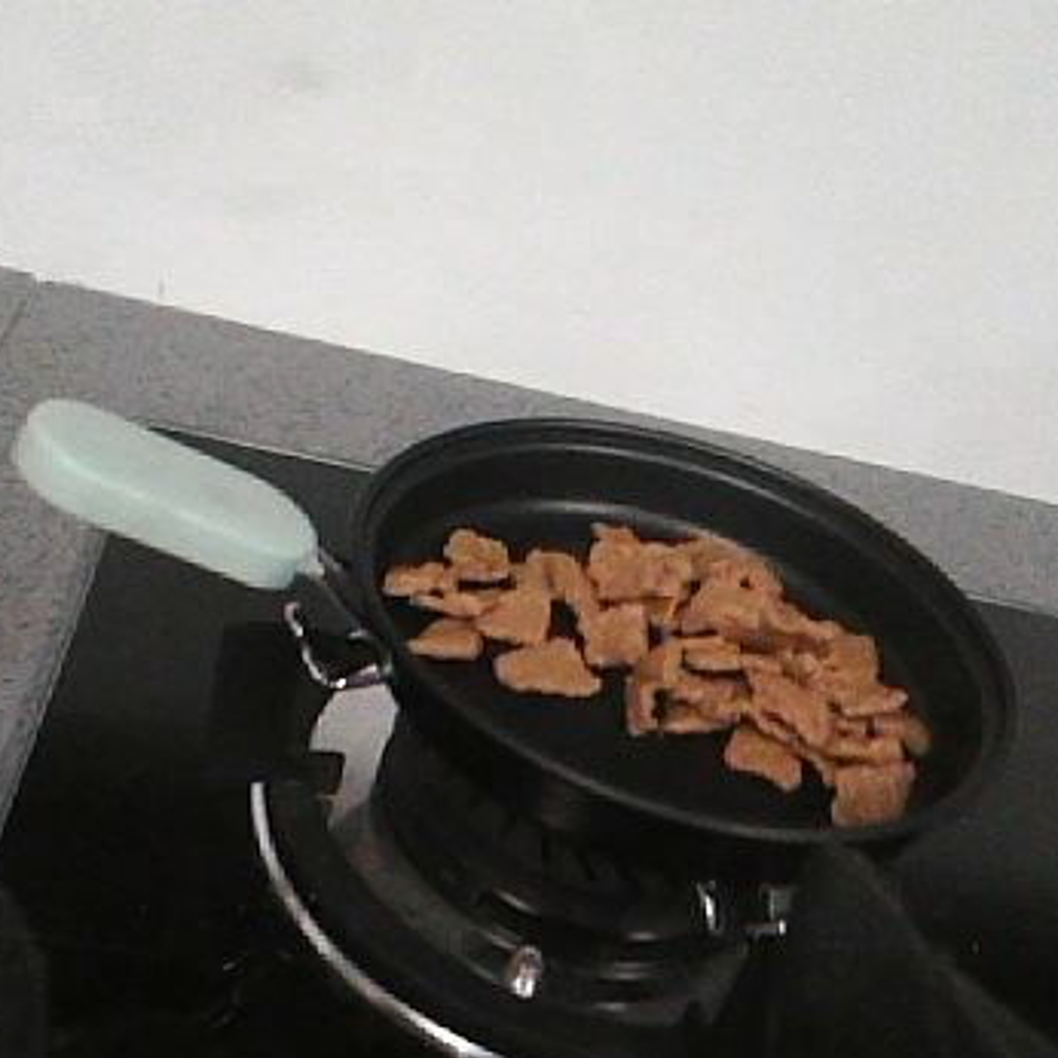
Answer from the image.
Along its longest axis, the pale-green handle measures 6.4 cm.
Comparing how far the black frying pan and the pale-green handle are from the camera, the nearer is the pale-green handle.
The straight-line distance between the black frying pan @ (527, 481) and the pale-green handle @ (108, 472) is 15.2 cm.
